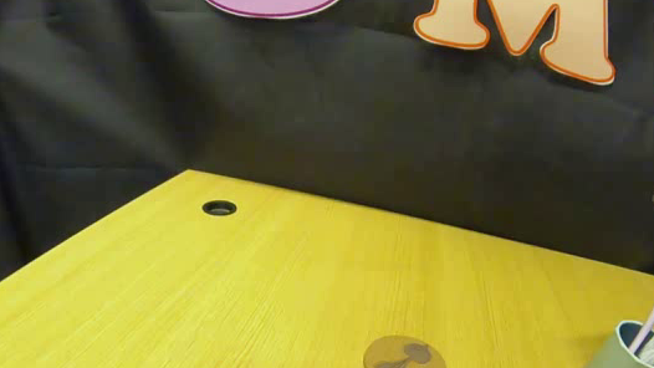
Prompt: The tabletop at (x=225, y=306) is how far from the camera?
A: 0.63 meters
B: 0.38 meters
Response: B

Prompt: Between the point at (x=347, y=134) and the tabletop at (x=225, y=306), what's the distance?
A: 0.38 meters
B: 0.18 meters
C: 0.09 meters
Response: A

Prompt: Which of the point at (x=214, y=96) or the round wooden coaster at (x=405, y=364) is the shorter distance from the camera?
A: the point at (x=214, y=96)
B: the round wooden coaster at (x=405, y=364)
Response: B

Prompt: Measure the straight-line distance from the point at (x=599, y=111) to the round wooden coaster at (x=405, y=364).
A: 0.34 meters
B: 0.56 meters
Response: B

